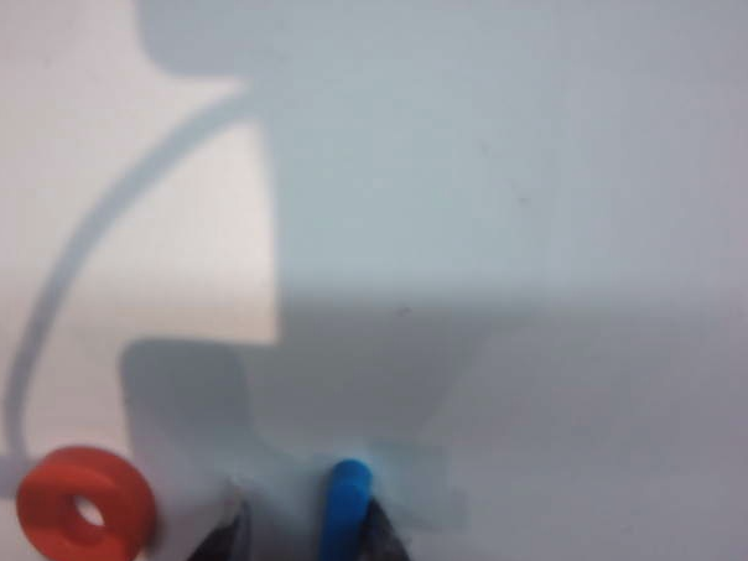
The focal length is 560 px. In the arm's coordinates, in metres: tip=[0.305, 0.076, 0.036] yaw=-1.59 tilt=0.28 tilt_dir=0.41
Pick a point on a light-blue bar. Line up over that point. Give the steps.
Light-blue bar: at (347, 520)
Where the gripper would land: (315, 490)
Error right in the image ~ 0.006 m
Error up in the image ~ -0.002 m
Image right, in the arm's axes = (cos(yaw), sin(yaw)) = (cos(-1.59), sin(-1.59)) = (-0.019, -1.000)
Image up, in the arm's axes = (-sin(yaw), cos(yaw)) = (1.000, -0.019)
Move = error right * image right + error up * image up = 0.006 * (-0.019, -1.000) + (-0.002) * (1.000, -0.019) = (-0.002, -0.006) m
Target = tip + move = (0.305, 0.076) + (-0.002, -0.006) = (0.303, 0.070) m
Distance to move = sqrt((-0.002)**2 + (-0.006)**2) = 0.006 m
Lined up already (within 0.02 m)? 0.006 < 0.02, so yes
